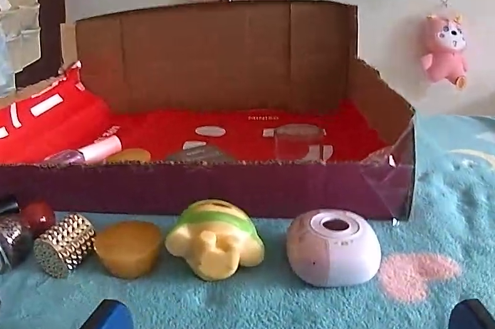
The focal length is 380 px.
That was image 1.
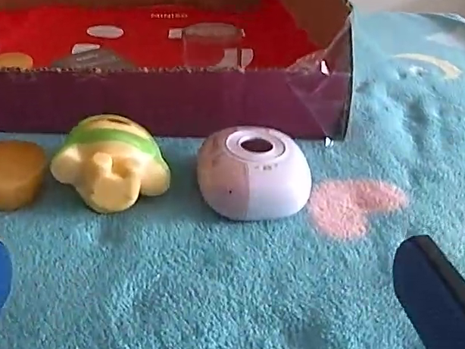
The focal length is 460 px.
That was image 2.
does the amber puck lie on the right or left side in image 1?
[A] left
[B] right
[A]
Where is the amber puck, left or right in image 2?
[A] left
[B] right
[A]
